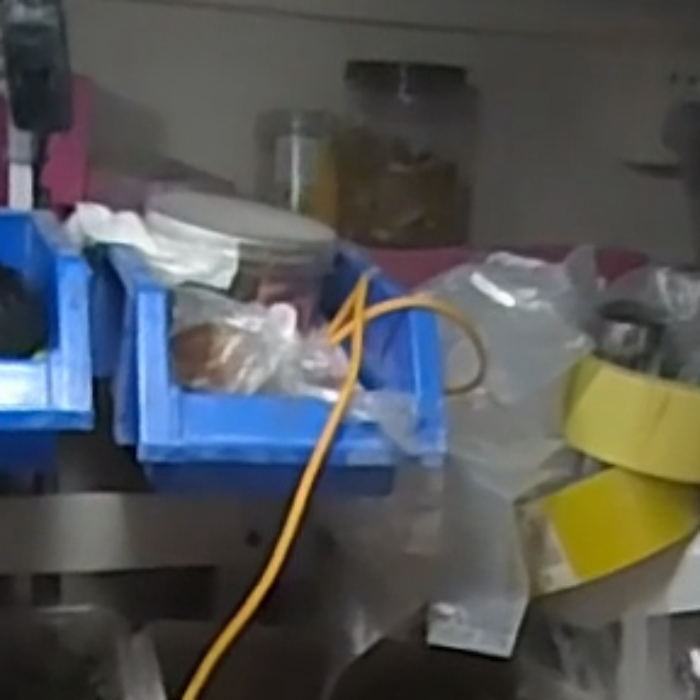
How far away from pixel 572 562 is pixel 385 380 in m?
0.121

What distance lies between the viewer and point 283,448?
510mm

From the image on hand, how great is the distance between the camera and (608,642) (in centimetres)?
63.5

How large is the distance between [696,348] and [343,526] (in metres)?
0.187

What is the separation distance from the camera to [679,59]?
0.992m

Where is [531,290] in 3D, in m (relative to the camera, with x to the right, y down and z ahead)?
(0.083, -0.027, 0.616)

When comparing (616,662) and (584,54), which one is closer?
(616,662)

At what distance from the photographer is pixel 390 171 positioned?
0.888m

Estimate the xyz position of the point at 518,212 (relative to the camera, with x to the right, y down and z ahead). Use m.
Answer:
(0.125, -0.101, 0.993)

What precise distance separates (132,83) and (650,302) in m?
0.412

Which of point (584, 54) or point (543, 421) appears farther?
point (584, 54)

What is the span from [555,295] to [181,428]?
197mm

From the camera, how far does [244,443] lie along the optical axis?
50.6cm

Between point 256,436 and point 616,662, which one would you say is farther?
point 616,662

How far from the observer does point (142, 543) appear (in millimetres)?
677

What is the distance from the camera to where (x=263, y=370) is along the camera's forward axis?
53.0 centimetres

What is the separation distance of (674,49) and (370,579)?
1.763 feet

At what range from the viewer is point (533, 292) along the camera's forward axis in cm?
61.4

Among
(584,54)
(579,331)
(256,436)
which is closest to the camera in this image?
(256,436)

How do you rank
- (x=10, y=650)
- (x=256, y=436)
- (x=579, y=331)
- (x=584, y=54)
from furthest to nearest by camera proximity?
(x=584, y=54) > (x=10, y=650) > (x=579, y=331) > (x=256, y=436)

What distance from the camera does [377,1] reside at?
3.109 ft

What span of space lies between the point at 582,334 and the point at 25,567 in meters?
0.295

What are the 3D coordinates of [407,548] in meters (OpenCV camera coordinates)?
(0.026, 0.090, 0.609)
